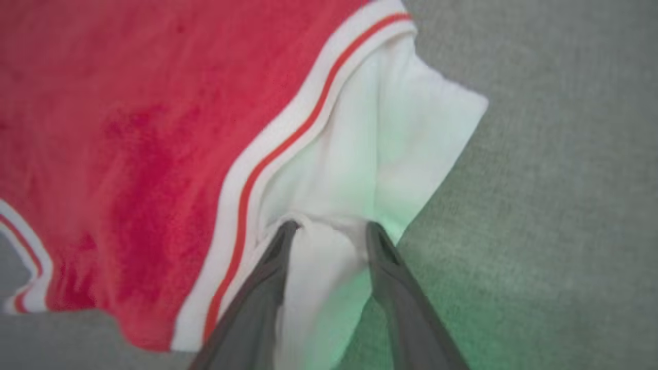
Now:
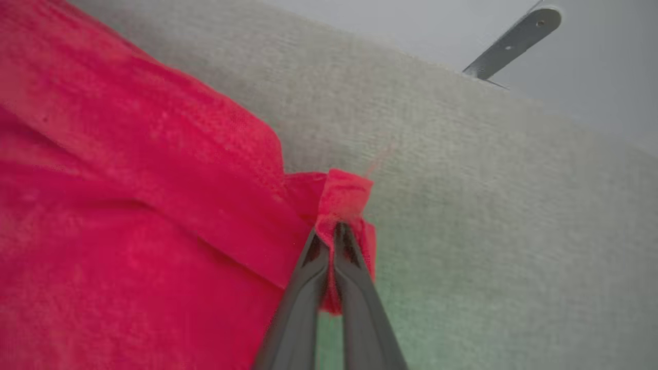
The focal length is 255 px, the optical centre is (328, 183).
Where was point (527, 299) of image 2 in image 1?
out of view
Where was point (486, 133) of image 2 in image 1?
out of view
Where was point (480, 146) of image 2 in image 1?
out of view
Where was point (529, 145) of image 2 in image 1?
out of view
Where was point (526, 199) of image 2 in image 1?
out of view
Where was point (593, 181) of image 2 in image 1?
out of view
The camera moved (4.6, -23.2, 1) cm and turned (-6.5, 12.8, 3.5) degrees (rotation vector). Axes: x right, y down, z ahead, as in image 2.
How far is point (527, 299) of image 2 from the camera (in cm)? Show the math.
In image 1: out of view, so can't triangulate
Estimated depth ≈ 16.2 cm
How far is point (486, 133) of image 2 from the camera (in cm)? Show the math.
In image 1: out of view, so can't triangulate
Estimated depth ≈ 18.0 cm
